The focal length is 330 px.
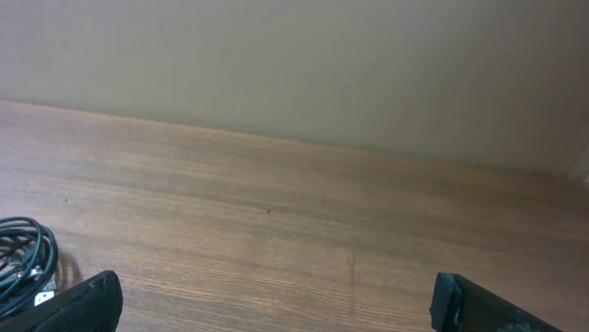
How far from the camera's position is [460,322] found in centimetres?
8.6

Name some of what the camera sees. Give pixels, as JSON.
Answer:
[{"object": "cables", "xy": [3, 266]}]

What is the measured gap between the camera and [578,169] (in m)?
0.623

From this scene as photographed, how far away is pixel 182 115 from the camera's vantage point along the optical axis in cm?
63.0

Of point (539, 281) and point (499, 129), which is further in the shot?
point (499, 129)

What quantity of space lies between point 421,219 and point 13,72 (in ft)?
2.517

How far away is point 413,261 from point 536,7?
44.8 centimetres

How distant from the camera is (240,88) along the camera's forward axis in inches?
23.65

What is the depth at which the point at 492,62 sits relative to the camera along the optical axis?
1.828ft

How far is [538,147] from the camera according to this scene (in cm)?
61.9

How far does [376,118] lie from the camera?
0.614 metres

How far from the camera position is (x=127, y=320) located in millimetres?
262

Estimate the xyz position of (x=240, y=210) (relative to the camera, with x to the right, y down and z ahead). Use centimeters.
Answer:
(-6.8, 5.5, 41.2)

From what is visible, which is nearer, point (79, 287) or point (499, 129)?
point (79, 287)

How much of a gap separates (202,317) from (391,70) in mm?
483

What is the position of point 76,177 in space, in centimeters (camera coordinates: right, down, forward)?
(-28.9, 1.6, 42.5)

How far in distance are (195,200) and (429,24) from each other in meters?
0.453

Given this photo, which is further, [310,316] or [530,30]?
[530,30]
